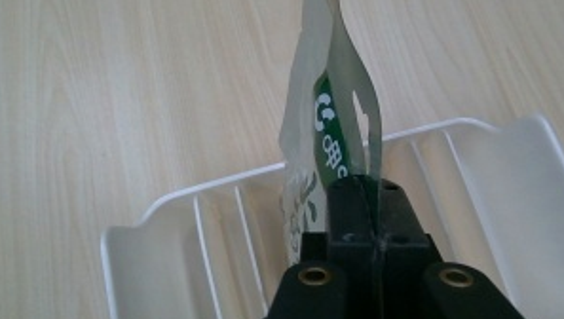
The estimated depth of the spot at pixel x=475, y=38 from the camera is 333 millimetres.
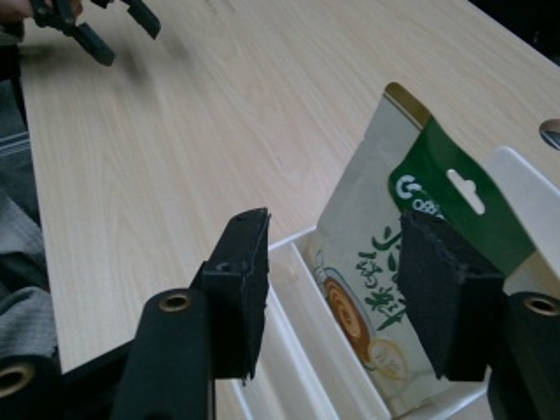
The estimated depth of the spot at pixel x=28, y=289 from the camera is 384 millimetres.
